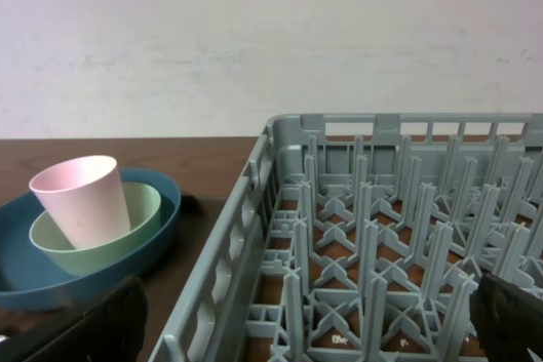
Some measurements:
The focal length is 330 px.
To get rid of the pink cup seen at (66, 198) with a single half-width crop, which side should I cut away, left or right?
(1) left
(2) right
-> (1)
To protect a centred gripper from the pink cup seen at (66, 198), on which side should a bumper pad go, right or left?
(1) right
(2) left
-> (2)
